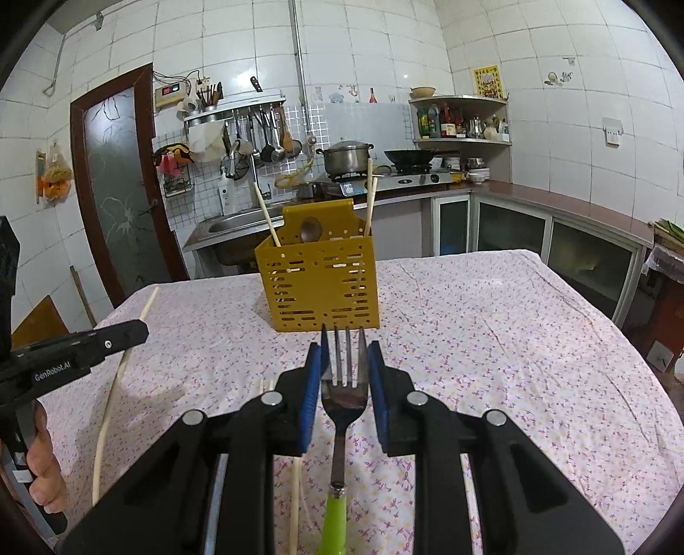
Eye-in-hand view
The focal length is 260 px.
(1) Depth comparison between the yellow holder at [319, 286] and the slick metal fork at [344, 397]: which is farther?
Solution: That would be the yellow holder.
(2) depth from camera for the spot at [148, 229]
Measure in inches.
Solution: Depth: 50.0 inches.
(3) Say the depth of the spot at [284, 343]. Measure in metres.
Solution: It's roughly 0.350 metres from the lens.
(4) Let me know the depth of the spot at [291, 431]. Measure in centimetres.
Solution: Around 6.5 centimetres.
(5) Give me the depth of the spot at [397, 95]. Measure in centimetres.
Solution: 153.9 centimetres from the camera.
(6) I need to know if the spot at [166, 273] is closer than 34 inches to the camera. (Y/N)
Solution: N
